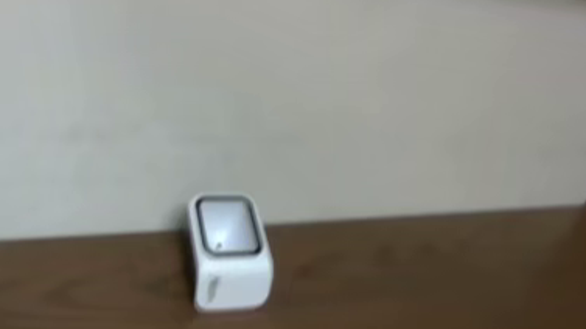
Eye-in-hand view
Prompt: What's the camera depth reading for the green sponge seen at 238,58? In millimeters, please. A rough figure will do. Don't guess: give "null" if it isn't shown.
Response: null

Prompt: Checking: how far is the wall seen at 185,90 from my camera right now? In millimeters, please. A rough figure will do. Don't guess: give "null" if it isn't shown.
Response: around 563 mm

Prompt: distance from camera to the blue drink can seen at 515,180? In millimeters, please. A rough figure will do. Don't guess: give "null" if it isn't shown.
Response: null

